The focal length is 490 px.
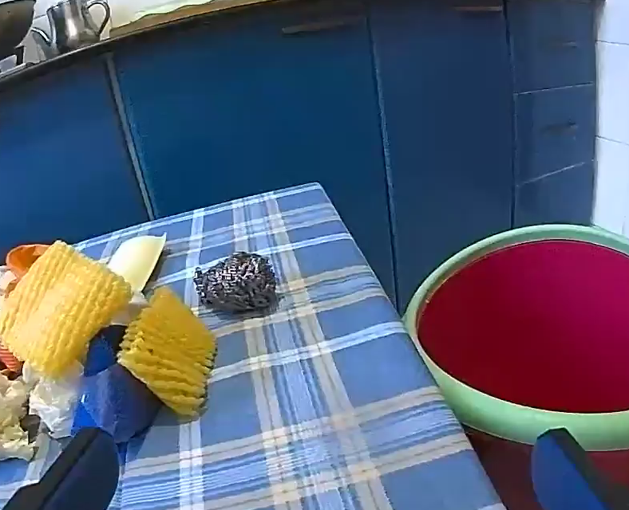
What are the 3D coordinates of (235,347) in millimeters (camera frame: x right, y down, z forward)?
(-54, 62, 325)

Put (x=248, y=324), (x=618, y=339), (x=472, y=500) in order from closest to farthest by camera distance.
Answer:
1. (x=472, y=500)
2. (x=248, y=324)
3. (x=618, y=339)

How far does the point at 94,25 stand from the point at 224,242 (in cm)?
83.7

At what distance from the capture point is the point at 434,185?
104.5 cm

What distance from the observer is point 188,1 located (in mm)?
1102

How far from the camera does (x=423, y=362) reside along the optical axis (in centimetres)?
28.1

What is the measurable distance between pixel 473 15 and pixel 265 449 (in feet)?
3.277

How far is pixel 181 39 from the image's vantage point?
2.339 feet

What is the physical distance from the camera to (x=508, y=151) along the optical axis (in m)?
1.113

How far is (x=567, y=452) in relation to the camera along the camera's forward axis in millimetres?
87

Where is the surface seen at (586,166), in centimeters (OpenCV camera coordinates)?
(80.2, -27.5, 128.2)

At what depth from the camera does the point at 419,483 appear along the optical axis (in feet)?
0.673

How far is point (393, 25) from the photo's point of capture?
0.863m

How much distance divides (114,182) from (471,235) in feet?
2.689

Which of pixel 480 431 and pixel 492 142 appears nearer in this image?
pixel 480 431

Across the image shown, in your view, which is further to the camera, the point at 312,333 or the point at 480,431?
the point at 312,333

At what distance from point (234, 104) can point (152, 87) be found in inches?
5.65

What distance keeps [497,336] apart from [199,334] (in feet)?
0.966

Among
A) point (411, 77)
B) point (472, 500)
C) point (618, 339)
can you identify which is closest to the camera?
point (472, 500)

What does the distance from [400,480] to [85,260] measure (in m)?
0.219

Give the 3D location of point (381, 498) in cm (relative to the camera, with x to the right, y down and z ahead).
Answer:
(3.0, 11.0, 20.2)

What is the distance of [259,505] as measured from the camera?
208 millimetres
